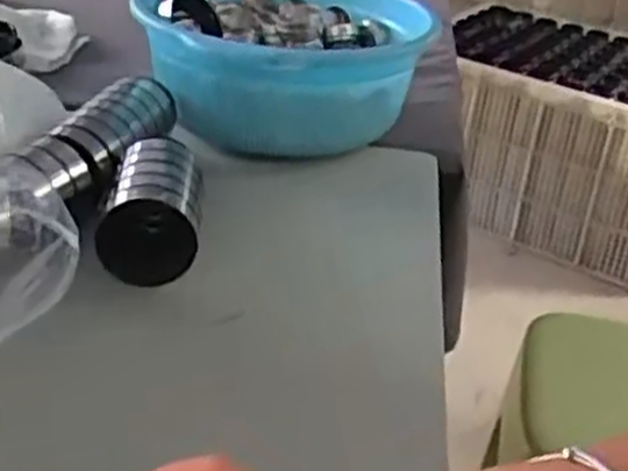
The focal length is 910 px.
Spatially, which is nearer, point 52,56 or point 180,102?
point 180,102

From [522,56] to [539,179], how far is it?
287 mm

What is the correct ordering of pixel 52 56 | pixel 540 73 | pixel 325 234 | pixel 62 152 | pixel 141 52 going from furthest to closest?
pixel 540 73
pixel 141 52
pixel 52 56
pixel 325 234
pixel 62 152

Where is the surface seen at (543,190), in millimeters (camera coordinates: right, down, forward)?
(519, -104, 2081)

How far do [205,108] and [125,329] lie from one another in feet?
0.722

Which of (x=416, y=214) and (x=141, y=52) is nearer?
(x=416, y=214)

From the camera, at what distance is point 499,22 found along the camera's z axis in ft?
7.523

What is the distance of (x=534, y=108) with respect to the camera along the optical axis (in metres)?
2.082

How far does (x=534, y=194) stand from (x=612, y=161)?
202 millimetres

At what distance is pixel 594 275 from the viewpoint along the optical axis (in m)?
2.056

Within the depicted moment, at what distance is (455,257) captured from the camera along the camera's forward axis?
82.2 cm

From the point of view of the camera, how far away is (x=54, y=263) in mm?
539

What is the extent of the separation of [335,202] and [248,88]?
0.132m

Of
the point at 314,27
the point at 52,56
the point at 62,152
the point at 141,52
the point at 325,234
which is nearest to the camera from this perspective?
the point at 62,152

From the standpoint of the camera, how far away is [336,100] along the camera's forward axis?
0.776 m

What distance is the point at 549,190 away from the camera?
2078mm

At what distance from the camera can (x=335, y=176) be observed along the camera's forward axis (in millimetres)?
817

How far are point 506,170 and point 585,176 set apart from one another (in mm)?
197

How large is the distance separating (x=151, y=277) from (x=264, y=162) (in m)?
0.209

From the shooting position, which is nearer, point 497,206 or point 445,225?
point 445,225

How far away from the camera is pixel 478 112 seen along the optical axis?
2092mm

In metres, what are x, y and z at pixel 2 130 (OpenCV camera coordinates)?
(-0.237, -0.080, 0.685)

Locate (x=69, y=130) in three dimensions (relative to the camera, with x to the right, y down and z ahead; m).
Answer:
(-0.186, -0.080, 0.686)
